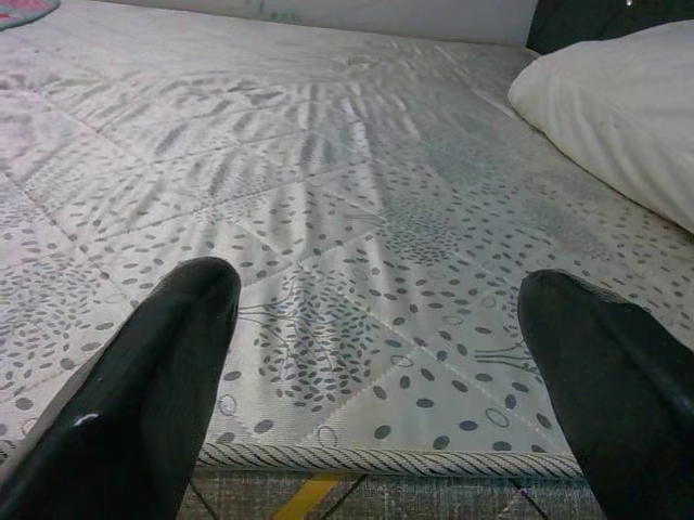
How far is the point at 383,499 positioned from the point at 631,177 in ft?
1.39

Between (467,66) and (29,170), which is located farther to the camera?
(467,66)

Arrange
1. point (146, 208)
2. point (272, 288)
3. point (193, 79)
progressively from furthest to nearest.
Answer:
point (193, 79), point (146, 208), point (272, 288)

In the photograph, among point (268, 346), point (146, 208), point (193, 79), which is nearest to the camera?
point (268, 346)

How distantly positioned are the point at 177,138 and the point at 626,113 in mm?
480

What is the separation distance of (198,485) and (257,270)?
139 millimetres

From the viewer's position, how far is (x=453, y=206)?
406 millimetres

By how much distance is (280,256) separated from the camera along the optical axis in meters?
0.31

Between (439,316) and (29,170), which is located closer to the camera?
(439,316)

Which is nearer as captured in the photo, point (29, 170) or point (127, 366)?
point (127, 366)

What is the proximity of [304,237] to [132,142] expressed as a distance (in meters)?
0.24

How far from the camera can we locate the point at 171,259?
0.29m

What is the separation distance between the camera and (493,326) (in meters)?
0.27

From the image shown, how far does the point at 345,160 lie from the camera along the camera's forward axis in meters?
0.47

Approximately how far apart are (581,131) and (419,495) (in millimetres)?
506

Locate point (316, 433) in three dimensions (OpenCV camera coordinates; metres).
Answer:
(-0.016, 0.080, 0.198)

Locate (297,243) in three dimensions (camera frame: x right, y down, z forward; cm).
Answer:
(-3.9, -1.0, 32.3)

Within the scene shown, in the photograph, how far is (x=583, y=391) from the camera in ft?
0.25

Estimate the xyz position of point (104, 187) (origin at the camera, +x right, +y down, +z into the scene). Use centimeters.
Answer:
(-20.4, -5.7, 36.3)

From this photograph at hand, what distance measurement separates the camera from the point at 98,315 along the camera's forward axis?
0.24m

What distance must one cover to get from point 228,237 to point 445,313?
0.533 ft

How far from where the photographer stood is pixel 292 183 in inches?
15.98

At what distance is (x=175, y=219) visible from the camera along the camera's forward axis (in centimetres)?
33.3
